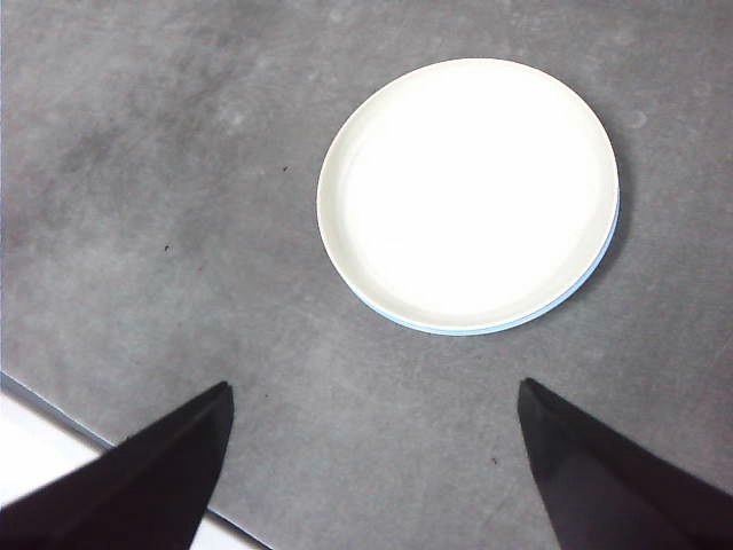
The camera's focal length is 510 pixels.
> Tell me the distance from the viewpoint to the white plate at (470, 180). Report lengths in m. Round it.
Approximately 0.39 m.
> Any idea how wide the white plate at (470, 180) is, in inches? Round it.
Approximately 8 in.
